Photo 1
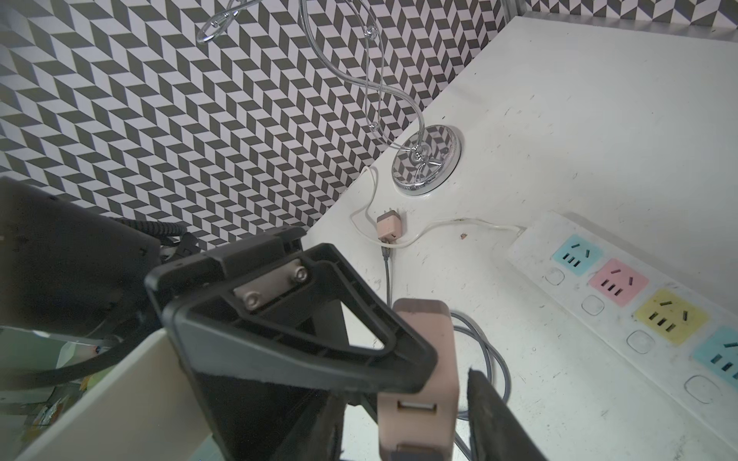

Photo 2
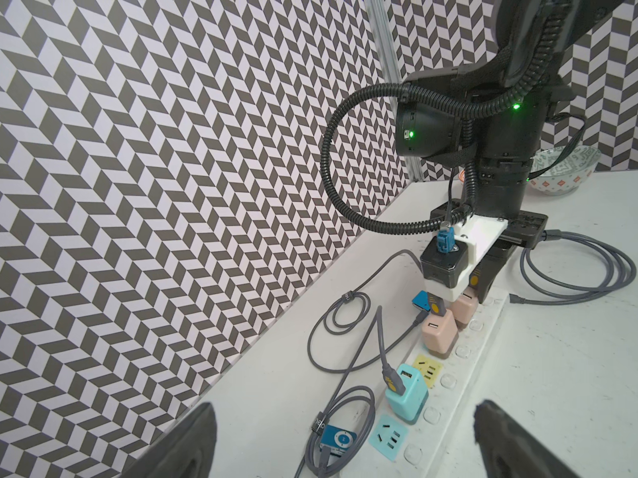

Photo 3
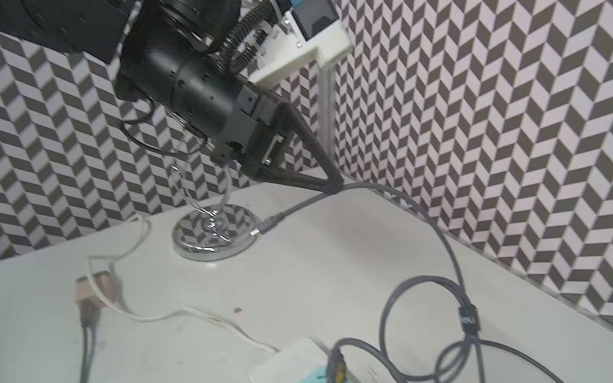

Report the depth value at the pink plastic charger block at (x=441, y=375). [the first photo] Approx. 8.1 cm
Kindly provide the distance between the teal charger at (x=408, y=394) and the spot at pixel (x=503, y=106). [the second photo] Approx. 27.0 cm
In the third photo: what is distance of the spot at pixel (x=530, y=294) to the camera Approx. 48.5 cm
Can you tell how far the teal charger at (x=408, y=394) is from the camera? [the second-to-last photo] Approx. 27.6 cm
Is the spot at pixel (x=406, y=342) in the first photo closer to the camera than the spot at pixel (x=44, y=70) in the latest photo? Yes
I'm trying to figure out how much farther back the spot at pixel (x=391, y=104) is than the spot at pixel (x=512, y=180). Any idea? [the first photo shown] Approx. 20.4 cm
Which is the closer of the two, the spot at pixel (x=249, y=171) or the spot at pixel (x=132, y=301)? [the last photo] The spot at pixel (x=249, y=171)
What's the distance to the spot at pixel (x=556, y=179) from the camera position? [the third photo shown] Approx. 44.9 cm
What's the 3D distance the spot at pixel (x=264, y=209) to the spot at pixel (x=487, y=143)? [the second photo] Approx. 41.4 cm
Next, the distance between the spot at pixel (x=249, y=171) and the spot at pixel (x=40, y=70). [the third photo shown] Approx. 44.2 cm
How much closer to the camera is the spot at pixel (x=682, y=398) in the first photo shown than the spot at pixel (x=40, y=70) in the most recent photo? 31.5 cm
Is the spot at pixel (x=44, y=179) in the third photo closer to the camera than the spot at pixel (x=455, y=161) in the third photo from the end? No
